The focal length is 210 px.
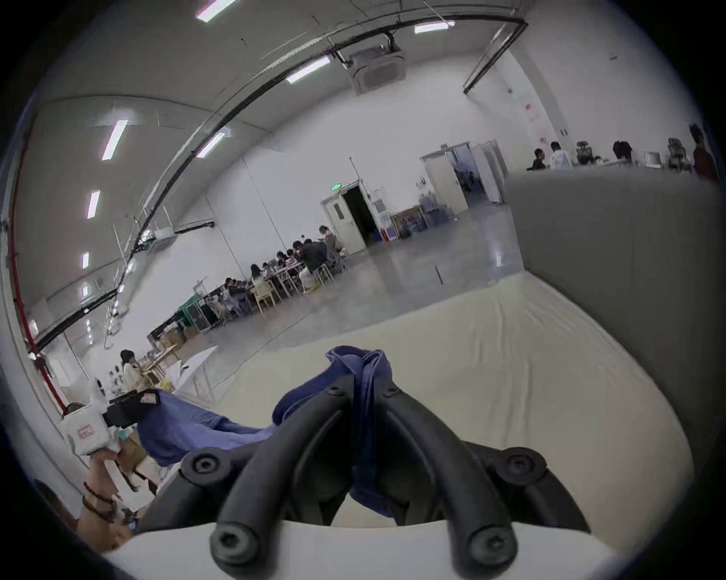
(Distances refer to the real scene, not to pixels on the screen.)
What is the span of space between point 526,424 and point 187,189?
979.4cm

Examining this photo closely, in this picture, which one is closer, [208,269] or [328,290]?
[328,290]

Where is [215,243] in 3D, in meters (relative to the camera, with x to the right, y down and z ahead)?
(-6.363, -2.039, 7.759)

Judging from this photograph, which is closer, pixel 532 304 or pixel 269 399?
pixel 532 304

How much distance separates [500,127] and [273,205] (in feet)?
27.609

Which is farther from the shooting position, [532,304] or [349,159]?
[349,159]

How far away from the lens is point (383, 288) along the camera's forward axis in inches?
127.16

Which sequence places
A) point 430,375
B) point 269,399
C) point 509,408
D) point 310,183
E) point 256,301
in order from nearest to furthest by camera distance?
point 509,408 < point 430,375 < point 269,399 < point 256,301 < point 310,183

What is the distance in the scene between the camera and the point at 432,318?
103.1cm

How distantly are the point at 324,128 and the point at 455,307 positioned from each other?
7372 millimetres

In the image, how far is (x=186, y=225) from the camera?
623.2cm

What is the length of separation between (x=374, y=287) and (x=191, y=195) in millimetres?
8652

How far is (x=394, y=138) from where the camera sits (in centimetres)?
565.4

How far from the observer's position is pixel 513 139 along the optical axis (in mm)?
4860

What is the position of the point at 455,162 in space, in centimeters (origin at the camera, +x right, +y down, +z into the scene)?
(309.2, -424.4, 591.5)

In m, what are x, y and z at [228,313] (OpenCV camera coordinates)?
(-4.450, 0.764, 6.216)

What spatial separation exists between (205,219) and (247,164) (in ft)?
10.164

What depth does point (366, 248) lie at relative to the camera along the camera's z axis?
7.212m

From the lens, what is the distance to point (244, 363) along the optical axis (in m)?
2.845

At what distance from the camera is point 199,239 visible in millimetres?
7764

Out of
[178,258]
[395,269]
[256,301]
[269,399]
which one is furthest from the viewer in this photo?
[178,258]

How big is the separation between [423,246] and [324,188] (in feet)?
13.372

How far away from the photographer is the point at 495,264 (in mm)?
2271
